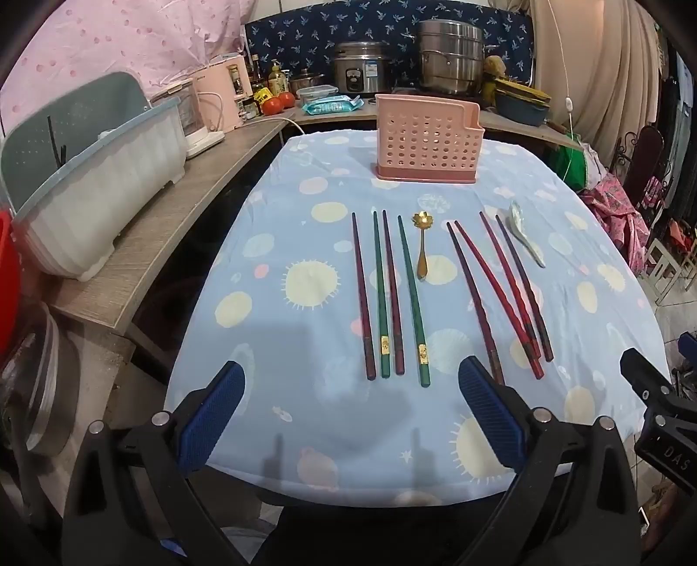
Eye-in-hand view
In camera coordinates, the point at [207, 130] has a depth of 0.603 meters.
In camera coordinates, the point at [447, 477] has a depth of 0.159 meters.
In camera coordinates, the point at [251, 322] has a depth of 0.269 meters.
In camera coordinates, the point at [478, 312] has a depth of 0.254 meters.
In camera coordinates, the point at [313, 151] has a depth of 0.544 meters.
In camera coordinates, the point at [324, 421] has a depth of 0.199 meters.
